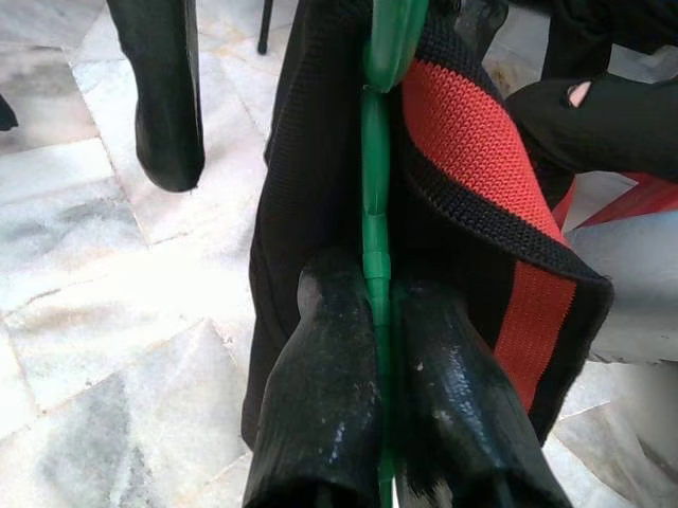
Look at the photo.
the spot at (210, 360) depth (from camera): 30.7in.
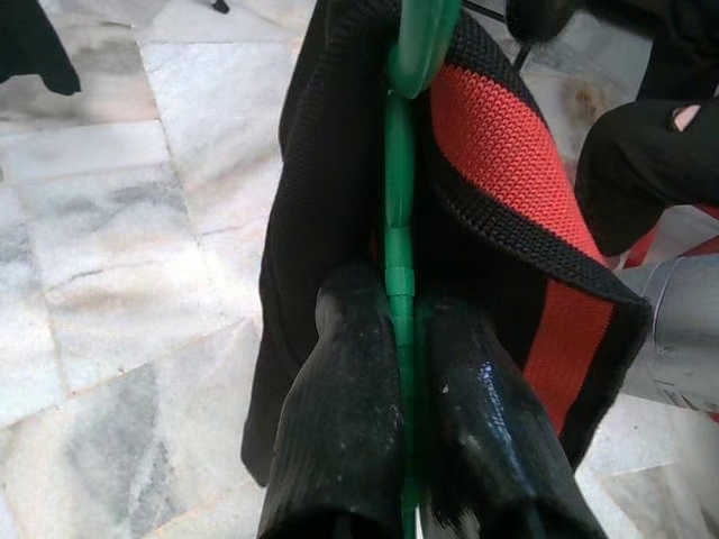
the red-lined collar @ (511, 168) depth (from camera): 2.8in.
